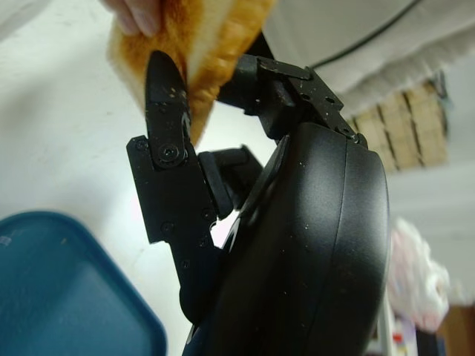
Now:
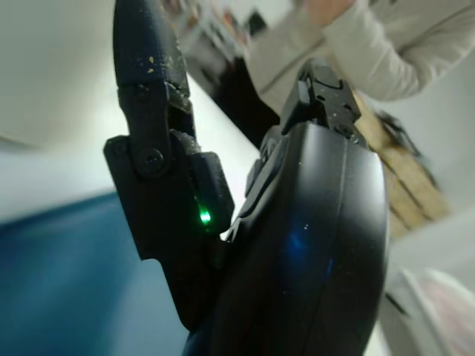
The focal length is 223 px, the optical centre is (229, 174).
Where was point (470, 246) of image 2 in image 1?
[450, 196]
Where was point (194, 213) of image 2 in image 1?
moved
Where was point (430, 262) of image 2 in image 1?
[404, 202]
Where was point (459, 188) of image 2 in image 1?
[466, 140]
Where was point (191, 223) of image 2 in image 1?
moved
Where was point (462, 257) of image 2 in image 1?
[436, 204]
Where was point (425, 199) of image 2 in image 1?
[428, 145]
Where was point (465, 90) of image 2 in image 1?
out of view
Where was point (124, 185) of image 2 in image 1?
on the gripper
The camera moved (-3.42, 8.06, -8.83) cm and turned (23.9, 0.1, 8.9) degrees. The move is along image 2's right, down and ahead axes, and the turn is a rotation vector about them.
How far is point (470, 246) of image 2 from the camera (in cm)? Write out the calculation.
Match in image 1: (450, 196)
Lens distortion: too large to triangulate
Depth by eye ≈ 263.4 cm
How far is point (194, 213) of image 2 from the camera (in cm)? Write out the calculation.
Match in image 1: it moved, so can't triangulate
Depth by eye ≈ 7.3 cm
